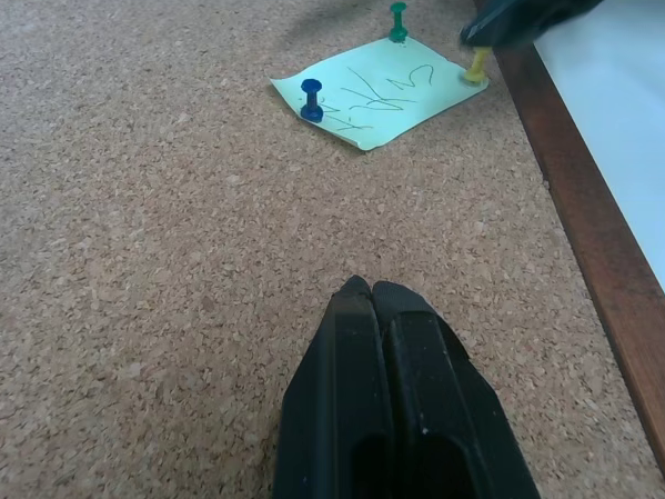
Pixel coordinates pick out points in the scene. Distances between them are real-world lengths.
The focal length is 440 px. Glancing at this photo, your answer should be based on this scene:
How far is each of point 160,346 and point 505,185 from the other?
10.9 centimetres

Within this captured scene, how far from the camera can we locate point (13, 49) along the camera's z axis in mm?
170

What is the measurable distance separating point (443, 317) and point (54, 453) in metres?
0.087

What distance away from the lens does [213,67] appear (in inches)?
6.67

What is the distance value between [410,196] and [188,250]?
0.065 meters

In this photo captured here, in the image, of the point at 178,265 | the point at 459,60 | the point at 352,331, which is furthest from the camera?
the point at 459,60

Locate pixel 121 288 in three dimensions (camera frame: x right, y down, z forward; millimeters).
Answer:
(-51, 9, 106)

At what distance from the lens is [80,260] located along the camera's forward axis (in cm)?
11.0

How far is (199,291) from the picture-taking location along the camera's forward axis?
10.6cm

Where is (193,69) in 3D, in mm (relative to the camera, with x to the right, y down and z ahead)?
(-53, -69, 167)

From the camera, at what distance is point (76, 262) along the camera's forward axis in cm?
11.0

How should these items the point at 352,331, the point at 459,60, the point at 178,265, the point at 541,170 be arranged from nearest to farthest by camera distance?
the point at 352,331 < the point at 178,265 < the point at 541,170 < the point at 459,60

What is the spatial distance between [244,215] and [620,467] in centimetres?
10.5

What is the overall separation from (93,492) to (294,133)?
11.2 centimetres

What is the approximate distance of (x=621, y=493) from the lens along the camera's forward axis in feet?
0.271

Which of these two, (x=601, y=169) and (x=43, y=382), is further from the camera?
(x=601, y=169)

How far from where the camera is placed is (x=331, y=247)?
0.117 meters

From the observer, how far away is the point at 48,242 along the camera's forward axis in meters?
0.113

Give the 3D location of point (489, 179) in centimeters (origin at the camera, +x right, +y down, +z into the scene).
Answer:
(4.9, -2.2, 13.7)

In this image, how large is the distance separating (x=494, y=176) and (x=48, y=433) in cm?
13.4

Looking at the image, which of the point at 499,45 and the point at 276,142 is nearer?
the point at 499,45

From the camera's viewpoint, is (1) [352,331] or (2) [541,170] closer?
(1) [352,331]

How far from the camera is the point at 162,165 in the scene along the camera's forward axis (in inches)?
5.25
